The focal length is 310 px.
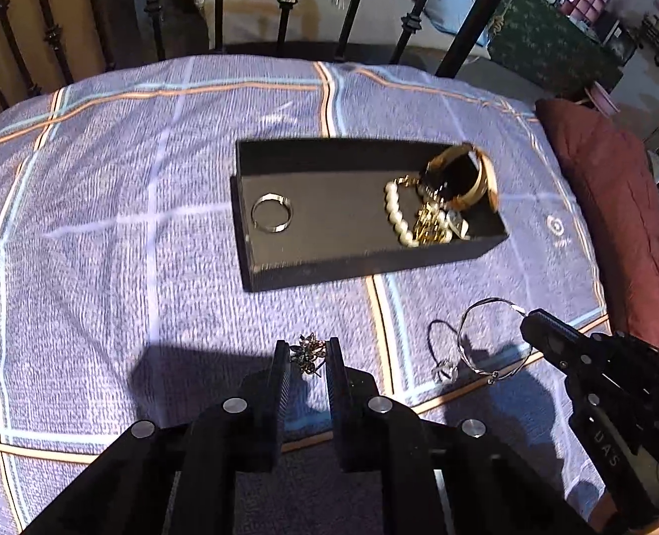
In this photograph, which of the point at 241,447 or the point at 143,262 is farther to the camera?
the point at 143,262

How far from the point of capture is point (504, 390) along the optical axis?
0.676 ft

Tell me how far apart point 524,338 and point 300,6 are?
101.2cm

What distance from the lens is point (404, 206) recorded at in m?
0.248

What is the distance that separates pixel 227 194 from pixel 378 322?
0.142m

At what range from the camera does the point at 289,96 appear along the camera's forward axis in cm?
26.1

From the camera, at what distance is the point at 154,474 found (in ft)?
0.168

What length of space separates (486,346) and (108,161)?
34.9 centimetres

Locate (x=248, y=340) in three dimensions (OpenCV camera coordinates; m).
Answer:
(-0.049, 0.045, 0.179)

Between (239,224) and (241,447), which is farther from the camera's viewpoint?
(239,224)

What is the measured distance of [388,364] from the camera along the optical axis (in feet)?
0.649

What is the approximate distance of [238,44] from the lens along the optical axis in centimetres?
74.5

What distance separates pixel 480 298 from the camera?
23.5 centimetres

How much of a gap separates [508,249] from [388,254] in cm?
15.9

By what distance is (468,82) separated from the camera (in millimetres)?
1345

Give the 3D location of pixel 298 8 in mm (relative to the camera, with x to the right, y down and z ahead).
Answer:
(-79, -798, 681)

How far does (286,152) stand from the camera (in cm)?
20.6

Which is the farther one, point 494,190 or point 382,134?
point 382,134

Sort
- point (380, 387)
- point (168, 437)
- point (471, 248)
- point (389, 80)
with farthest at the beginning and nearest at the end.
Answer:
point (389, 80), point (471, 248), point (380, 387), point (168, 437)

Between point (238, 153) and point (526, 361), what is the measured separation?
28.3 cm

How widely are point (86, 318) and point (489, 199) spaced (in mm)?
298

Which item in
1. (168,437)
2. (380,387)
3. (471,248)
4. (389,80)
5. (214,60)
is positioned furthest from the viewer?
(389,80)

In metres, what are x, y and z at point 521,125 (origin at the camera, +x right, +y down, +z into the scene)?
(0.289, -0.208, 0.351)
